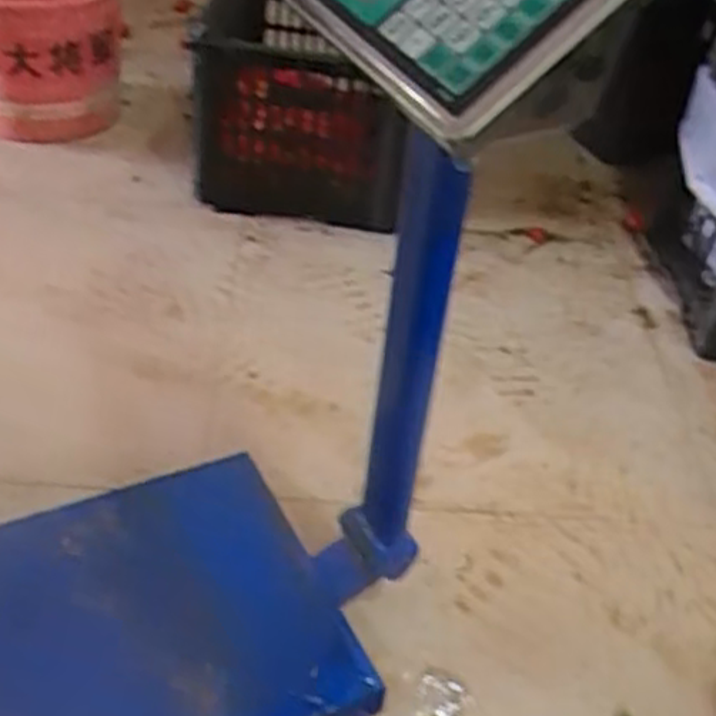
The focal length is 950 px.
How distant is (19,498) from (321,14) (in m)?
0.652

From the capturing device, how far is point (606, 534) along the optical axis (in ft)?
3.514

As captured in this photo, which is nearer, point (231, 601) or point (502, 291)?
point (231, 601)

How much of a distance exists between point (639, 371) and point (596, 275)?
228 millimetres

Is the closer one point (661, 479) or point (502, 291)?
point (661, 479)

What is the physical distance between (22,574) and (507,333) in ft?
2.370

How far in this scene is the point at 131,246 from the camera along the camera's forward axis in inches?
53.91

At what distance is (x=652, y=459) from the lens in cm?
116.7

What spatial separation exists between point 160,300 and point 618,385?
63.1 centimetres

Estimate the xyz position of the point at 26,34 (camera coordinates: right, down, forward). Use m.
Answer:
(-0.504, -0.491, 1.426)

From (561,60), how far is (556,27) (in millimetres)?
18

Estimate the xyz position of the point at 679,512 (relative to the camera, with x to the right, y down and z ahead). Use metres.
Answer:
(0.371, 0.178, 1.097)

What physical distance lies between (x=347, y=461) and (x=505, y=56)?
2.300 ft

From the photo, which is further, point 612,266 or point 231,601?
point 612,266

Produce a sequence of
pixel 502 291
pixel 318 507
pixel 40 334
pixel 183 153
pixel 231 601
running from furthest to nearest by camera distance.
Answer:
pixel 183 153 → pixel 502 291 → pixel 40 334 → pixel 318 507 → pixel 231 601

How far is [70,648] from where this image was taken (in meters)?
0.804

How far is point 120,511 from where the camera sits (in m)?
0.899

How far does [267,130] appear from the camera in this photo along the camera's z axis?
148.7 cm

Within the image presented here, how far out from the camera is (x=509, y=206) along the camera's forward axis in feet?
5.068

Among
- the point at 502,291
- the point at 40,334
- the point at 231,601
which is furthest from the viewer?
the point at 502,291

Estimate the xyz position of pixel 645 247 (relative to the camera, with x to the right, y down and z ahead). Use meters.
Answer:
(0.479, -0.185, 1.574)

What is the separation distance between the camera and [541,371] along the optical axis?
1.267 meters

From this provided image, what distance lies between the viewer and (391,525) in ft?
2.935
